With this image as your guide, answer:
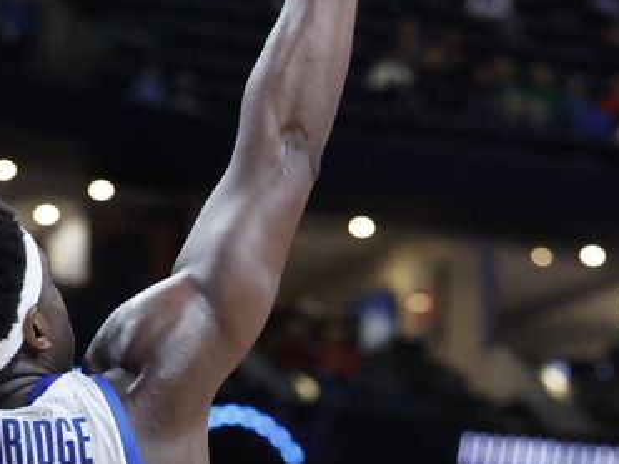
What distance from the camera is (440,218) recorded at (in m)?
26.3

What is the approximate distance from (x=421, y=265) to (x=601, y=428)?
458 centimetres

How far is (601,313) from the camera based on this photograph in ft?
95.8

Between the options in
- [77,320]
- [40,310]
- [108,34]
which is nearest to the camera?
[40,310]

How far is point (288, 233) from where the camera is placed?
368 cm

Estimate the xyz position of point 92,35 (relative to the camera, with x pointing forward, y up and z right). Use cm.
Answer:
(2372, 200, -221)

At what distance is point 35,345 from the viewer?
3.54 meters

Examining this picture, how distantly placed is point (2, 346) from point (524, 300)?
25966mm

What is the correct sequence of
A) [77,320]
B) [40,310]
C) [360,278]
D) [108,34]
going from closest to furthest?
[40,310]
[77,320]
[108,34]
[360,278]

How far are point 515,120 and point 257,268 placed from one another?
2134cm

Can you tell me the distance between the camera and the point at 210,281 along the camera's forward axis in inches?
140

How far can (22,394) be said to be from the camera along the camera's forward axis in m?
3.45

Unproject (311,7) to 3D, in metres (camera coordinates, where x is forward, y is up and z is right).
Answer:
(3.92, 0.38, 0.00)

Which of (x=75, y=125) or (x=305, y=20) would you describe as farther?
(x=75, y=125)

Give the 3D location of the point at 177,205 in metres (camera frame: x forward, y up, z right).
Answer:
(25.38, 0.29, -1.44)

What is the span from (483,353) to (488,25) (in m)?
3.74

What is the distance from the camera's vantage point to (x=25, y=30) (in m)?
23.1

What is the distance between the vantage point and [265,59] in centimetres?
385

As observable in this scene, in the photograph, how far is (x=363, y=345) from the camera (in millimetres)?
25134

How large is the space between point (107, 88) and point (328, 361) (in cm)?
351

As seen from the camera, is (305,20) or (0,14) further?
(0,14)

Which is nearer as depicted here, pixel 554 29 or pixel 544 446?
pixel 544 446

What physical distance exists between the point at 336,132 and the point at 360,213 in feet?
7.72
